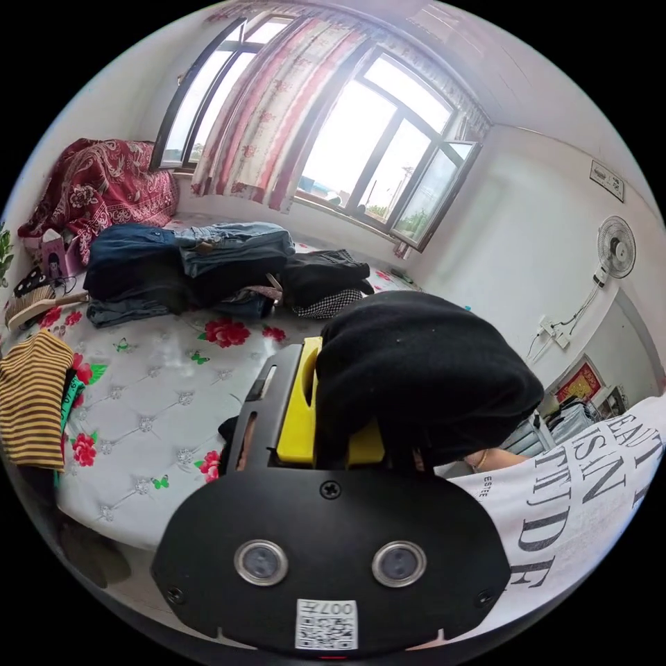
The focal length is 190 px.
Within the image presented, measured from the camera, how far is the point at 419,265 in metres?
2.523

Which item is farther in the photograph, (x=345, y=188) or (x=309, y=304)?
(x=345, y=188)

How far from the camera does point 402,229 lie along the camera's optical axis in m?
2.335

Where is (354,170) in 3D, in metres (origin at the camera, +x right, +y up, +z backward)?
(0.219, 2.029, -1.826)

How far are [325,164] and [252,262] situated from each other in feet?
6.571

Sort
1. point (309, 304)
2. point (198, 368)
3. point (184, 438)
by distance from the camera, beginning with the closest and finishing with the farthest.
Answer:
1. point (184, 438)
2. point (198, 368)
3. point (309, 304)

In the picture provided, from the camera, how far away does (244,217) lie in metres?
1.602

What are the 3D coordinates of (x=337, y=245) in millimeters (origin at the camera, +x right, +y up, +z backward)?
(17, 1096, -2134)

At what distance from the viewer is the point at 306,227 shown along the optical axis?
1.896 meters

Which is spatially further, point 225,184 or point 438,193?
point 438,193

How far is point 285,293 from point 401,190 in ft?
8.193

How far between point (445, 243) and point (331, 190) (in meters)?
1.609

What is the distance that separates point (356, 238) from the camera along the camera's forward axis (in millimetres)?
2151

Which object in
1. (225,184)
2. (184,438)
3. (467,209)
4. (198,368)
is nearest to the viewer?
(184,438)

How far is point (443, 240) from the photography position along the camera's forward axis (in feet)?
7.143

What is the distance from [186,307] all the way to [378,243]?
226.1 centimetres

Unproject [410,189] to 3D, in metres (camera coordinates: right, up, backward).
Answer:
(1.007, 2.016, -2.070)

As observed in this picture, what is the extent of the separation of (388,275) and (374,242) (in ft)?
1.481

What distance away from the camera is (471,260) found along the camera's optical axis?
191.2 cm

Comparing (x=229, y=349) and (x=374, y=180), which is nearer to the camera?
(x=229, y=349)

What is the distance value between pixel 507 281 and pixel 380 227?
5.652 ft

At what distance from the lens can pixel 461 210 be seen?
1.899m

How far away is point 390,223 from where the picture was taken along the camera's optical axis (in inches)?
92.87
